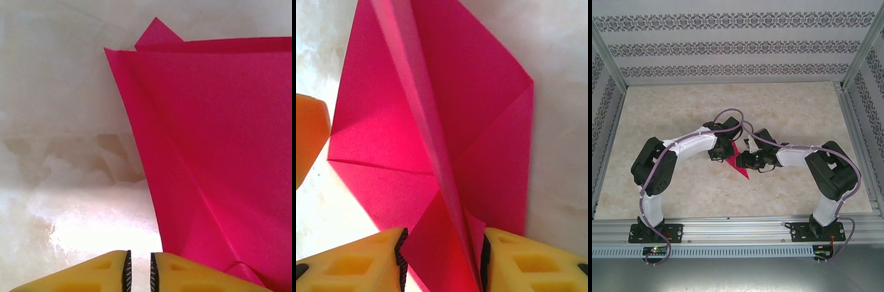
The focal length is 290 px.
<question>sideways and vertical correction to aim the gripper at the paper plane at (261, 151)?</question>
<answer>0.050m right; 0.023m up</answer>
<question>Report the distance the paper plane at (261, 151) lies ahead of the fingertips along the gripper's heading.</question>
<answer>around 0.040m</answer>
